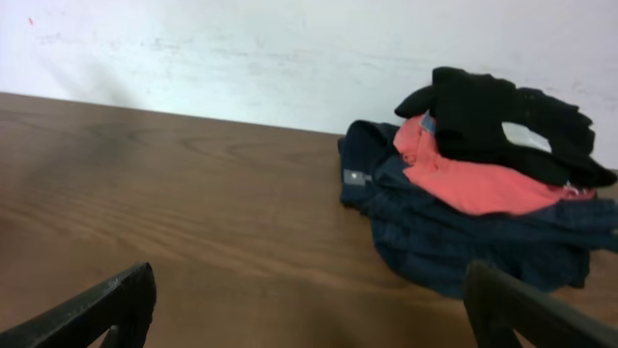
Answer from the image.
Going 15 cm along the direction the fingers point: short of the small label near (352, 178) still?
yes
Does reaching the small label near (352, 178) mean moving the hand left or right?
Compared with the jaws, the small label near (352, 178) is off to the right.
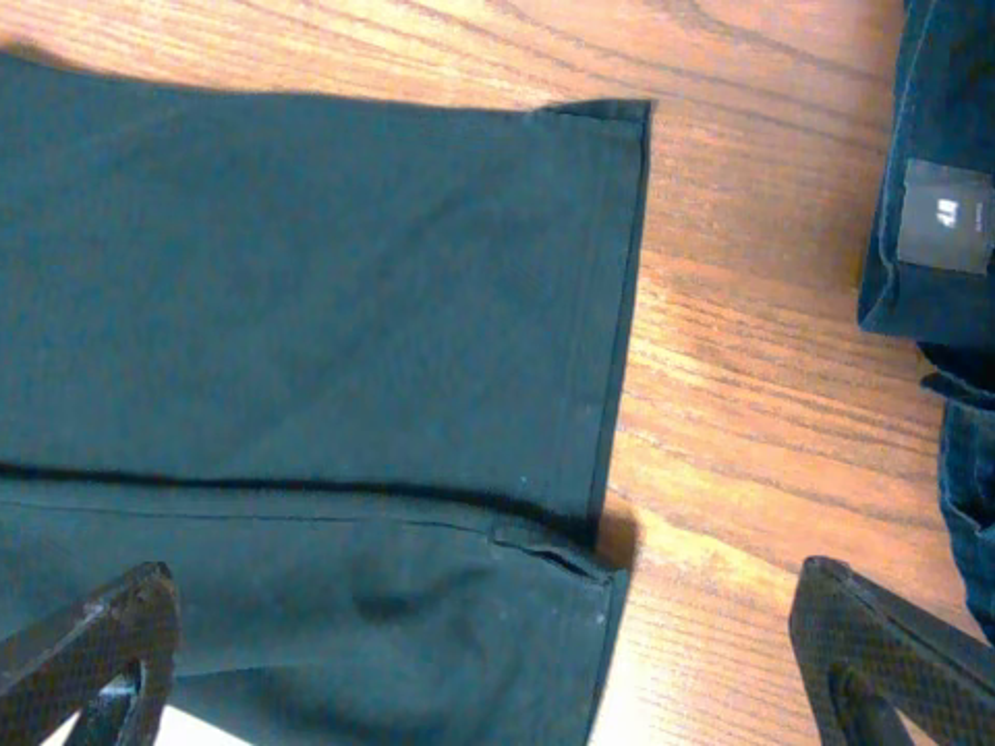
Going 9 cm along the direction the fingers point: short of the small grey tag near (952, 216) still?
yes
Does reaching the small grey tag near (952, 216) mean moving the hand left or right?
Compared with the jaws, the small grey tag near (952, 216) is off to the right.
